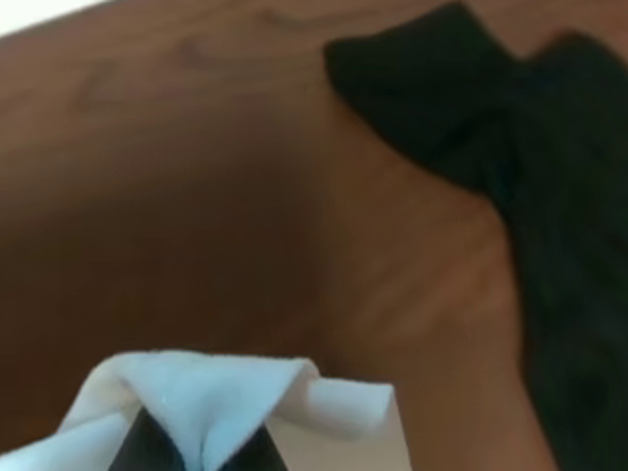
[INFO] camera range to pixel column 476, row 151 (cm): 47
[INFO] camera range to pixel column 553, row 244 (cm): 45
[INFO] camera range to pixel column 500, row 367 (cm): 43
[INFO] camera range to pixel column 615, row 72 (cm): 48
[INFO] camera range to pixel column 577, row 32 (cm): 51
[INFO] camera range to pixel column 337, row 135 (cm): 49
